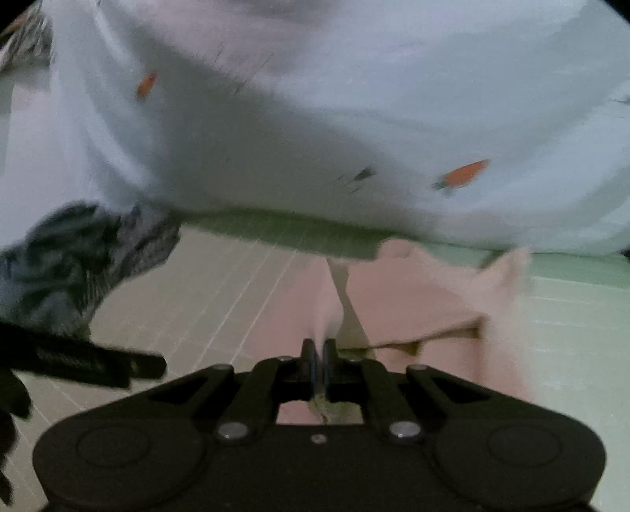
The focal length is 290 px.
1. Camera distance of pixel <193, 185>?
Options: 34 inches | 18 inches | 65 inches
18 inches
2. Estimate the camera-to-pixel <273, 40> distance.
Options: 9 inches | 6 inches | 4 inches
9 inches
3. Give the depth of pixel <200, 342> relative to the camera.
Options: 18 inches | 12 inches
12 inches
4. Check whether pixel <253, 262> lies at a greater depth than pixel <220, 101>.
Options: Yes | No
Yes
